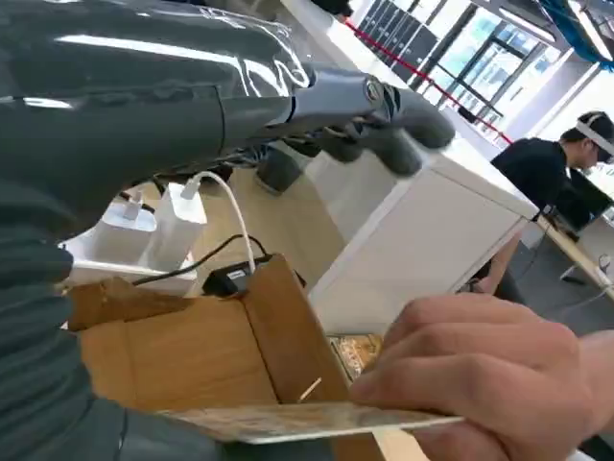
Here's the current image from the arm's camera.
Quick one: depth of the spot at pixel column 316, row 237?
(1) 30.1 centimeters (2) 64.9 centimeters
(2) 64.9 centimeters

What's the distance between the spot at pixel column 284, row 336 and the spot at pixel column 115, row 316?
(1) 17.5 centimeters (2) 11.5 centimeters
(2) 11.5 centimeters

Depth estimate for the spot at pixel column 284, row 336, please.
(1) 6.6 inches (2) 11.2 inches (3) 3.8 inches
(2) 11.2 inches

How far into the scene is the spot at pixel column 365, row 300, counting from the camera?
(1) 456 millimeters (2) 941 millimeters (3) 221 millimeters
(1) 456 millimeters

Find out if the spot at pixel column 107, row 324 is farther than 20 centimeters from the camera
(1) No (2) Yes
(2) Yes

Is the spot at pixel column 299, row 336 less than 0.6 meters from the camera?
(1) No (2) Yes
(2) Yes

